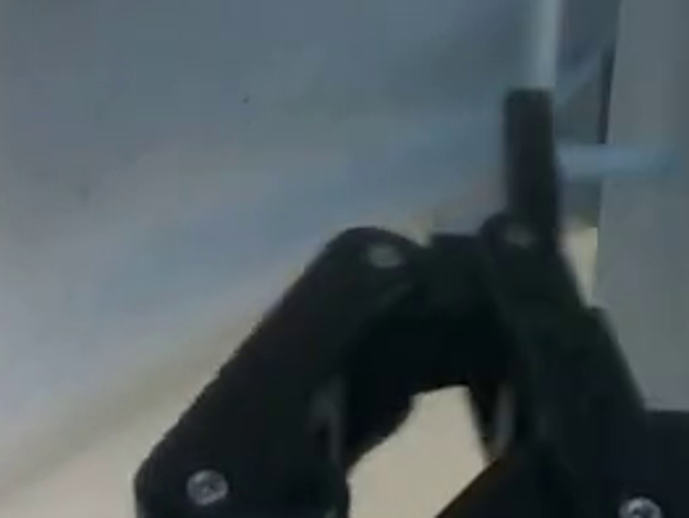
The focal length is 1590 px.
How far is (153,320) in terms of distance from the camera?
53.4cm

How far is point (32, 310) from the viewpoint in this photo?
511 mm

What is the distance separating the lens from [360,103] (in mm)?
540

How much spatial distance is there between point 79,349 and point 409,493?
16.3 cm

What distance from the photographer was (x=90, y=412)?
536 mm

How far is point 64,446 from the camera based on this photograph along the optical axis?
1.760ft

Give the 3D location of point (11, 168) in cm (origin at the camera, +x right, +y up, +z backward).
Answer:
(-9.9, 2.7, -49.0)

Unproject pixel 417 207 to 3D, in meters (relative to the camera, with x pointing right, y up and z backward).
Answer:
(0.026, 0.018, -0.567)

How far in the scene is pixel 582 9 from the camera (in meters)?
0.569

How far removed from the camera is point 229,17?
0.505 meters

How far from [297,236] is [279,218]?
0.011 meters

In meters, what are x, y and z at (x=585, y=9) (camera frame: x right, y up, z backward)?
(0.085, 0.088, -0.570)

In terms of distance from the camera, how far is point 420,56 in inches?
21.43

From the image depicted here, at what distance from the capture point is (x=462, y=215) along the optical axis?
57.8 centimetres
